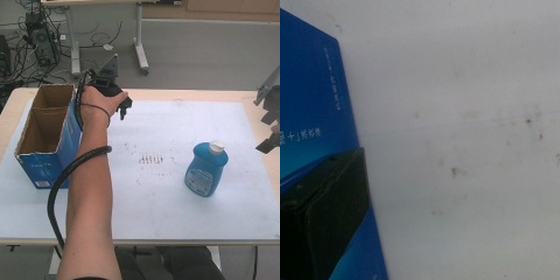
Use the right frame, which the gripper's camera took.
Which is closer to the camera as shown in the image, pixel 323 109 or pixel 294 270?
pixel 294 270

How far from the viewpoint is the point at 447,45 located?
0.714ft

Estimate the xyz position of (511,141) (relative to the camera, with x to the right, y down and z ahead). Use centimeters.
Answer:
(7.8, 0.2, 21.9)

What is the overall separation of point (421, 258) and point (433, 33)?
19.9cm

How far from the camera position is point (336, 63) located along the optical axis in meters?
0.22

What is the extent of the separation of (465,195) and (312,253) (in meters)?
0.18

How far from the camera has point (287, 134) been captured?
15.1cm

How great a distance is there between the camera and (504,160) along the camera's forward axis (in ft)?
0.73

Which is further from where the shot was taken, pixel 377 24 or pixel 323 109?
pixel 377 24

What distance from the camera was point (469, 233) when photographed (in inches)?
9.32

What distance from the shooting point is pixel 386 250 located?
0.830ft

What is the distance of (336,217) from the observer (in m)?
0.08

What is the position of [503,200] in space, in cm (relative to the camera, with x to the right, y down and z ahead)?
(7.3, 5.4, 22.7)

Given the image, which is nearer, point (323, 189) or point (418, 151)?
point (323, 189)

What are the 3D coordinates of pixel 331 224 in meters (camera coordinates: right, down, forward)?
(-0.023, 0.022, 0.073)

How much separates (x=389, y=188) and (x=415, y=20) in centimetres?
14.5

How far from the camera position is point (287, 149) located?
14.9cm

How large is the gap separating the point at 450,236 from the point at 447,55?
0.520 feet

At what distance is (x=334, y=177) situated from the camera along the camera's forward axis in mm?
77

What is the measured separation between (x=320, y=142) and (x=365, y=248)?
9.5cm

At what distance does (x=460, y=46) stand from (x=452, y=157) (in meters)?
0.09

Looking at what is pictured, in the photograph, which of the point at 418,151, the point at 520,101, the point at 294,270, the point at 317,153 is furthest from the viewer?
the point at 418,151

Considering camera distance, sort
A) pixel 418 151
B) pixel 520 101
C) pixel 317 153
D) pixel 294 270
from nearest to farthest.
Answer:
pixel 294 270 < pixel 317 153 < pixel 520 101 < pixel 418 151
